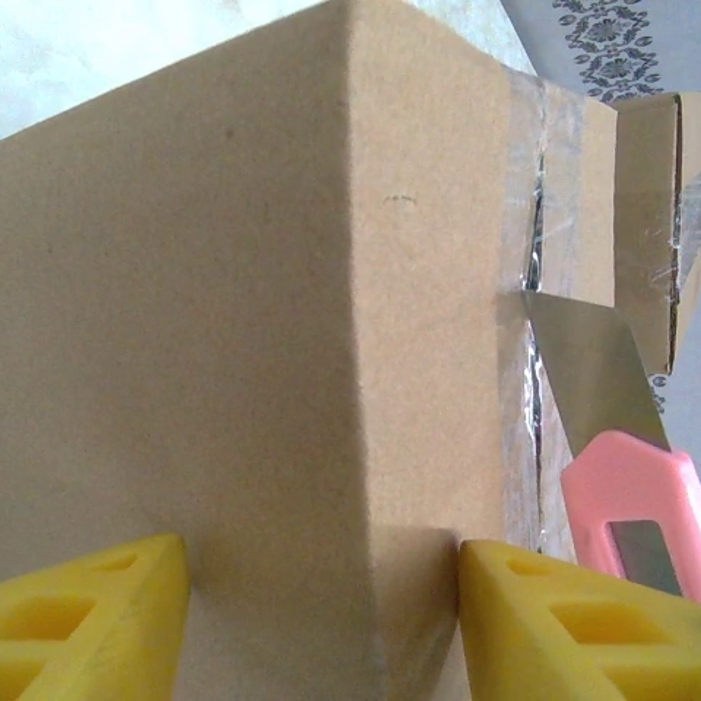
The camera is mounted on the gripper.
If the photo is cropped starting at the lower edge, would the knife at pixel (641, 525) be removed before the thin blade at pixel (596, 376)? yes
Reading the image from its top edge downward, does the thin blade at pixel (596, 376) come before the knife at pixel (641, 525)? yes
